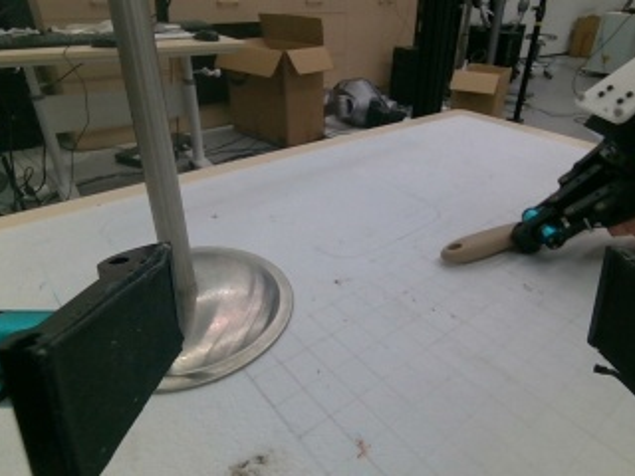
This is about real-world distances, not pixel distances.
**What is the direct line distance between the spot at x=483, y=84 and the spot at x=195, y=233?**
2.62 meters

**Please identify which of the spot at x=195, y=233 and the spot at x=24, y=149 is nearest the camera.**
the spot at x=195, y=233

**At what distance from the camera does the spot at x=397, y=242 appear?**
0.38 meters

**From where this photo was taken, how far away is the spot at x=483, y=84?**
2.57 meters

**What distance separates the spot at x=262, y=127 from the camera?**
2.51 meters

